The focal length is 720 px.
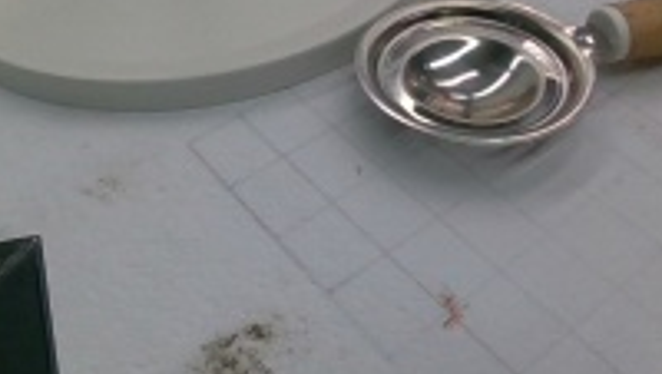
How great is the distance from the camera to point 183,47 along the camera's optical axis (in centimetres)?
23.9

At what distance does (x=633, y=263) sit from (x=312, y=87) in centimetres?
11.3

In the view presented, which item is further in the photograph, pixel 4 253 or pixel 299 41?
pixel 299 41

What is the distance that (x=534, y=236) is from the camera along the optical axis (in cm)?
19.8

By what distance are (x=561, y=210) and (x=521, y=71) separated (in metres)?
0.049

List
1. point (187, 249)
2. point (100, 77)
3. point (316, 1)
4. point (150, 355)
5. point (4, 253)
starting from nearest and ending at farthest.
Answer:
point (4, 253), point (150, 355), point (187, 249), point (100, 77), point (316, 1)

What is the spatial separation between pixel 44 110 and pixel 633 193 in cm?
18.6

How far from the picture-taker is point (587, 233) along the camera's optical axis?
0.198 meters

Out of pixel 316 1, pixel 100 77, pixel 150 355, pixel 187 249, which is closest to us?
pixel 150 355

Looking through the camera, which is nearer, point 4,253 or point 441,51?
point 4,253

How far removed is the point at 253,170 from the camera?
0.713ft

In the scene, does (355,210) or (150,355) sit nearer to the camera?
(150,355)

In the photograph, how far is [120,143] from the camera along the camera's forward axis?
22.7 centimetres

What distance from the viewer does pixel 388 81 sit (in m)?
0.221

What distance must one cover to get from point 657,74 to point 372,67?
9.6cm

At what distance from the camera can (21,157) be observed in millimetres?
225

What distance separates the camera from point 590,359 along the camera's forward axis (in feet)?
0.568

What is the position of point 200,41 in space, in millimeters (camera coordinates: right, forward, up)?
(-44, 242, 48)

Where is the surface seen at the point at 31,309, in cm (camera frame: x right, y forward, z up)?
(-3.6, 8.6, -1.5)

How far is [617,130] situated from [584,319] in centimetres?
7.1

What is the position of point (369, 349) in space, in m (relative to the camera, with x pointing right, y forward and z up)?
(0.009, 0.176, -0.040)

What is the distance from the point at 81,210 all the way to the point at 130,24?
0.074 m

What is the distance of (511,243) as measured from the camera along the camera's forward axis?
7.73 inches
